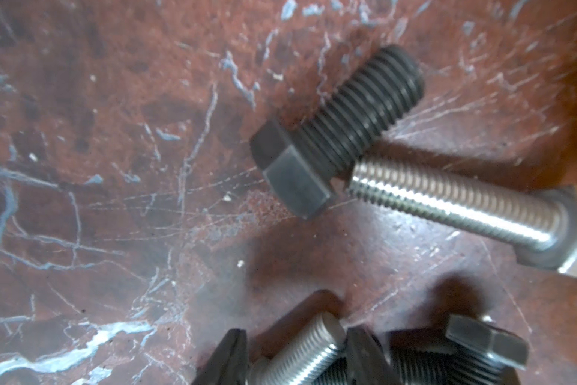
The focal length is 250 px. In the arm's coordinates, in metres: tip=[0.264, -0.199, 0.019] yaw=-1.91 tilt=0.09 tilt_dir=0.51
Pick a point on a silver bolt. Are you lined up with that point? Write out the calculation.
Silver bolt: pixel (280, 377)
Where the gripper would land: (296, 329)
Gap right in the picture ≈ -0.006 m
Gap up in the picture ≈ -0.018 m
Picture right, in the arm's axes = (cos(yaw), sin(yaw)) = (cos(-1.91), sin(-1.91)) = (-0.333, -0.943)
Picture up, in the arm's axes = (-sin(yaw), cos(yaw)) = (0.943, -0.333)
Move = gap right × picture right + gap up × picture up = -0.006 × (-0.333, -0.943) + (-0.018) × (0.943, -0.333) = (-0.015, 0.012) m
Target = tip + move = (0.264, -0.199) + (-0.015, 0.012) = (0.249, -0.187) m
Distance to move = √((-0.015)² + 0.012²) = 0.019 m
Lined up (within 0.02 m)? 0.019 < 0.02, so yes
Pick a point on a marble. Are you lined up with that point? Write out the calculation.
Marble: pixel (120, 242)
Where the gripper would land: (296, 329)
Gap right in the picture ≈ -0.068 m
Gap up in the picture ≈ 0.032 m
Picture right, in the arm's axes = (cos(yaw), sin(yaw)) = (cos(-1.91), sin(-1.91)) = (-0.333, -0.943)
Picture up, in the arm's axes = (-sin(yaw), cos(yaw)) = (0.943, -0.333)
Move = gap right × picture right + gap up × picture up = -0.068 × (-0.333, -0.943) + 0.032 × (0.943, -0.333) = (0.053, 0.053) m
Target = tip + move = (0.264, -0.199) + (0.053, 0.053) = (0.317, -0.146) m
Distance to move = √(0.053² + 0.053²) = 0.075 m
Lined up (within 0.02 m)? 0.075 ≥ 0.02, so no
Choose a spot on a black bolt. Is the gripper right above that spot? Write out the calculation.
Black bolt: pixel (301, 158)
Where the gripper would land: (296, 329)
Gap right in the picture ≈ 0.002 m
Gap up in the picture ≈ 0.071 m
Picture right, in the arm's axes = (cos(yaw), sin(yaw)) = (cos(-1.91), sin(-1.91)) = (-0.333, -0.943)
Picture up, in the arm's axes = (-sin(yaw), cos(yaw)) = (0.943, -0.333)
Move = gap right × picture right + gap up × picture up = 0.002 × (-0.333, -0.943) + 0.071 × (0.943, -0.333) = (0.066, -0.026) m
Target = tip + move = (0.264, -0.199) + (0.066, -0.026) = (0.330, -0.225) m
Distance to move = √(0.066² + (-0.026)²) = 0.071 m
Lined up (within 0.02 m)? 0.071 ≥ 0.02, so no
